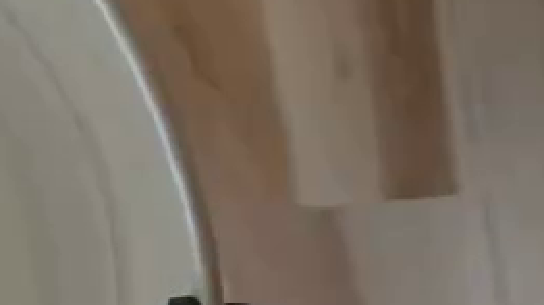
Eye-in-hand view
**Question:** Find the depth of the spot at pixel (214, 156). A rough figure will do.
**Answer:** 21 cm

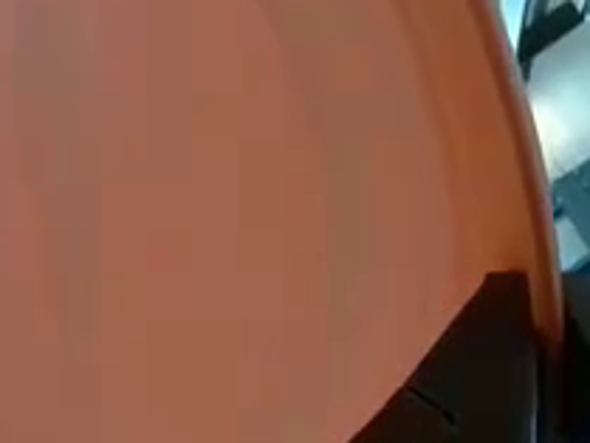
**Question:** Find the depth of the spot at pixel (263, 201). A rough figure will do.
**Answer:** 14 cm

